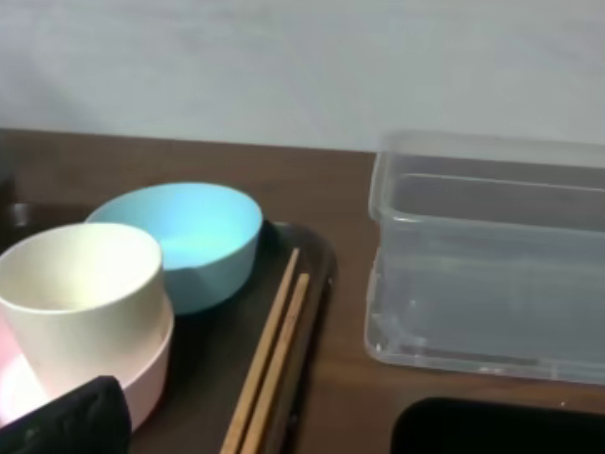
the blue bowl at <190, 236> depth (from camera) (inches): 17.5
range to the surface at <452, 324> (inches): 13.4
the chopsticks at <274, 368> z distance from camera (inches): 12.7
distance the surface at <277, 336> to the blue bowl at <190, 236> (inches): 5.3
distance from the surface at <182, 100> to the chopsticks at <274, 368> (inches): 16.0
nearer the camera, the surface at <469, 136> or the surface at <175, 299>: surface at <175, 299>
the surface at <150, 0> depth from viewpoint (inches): 23.1
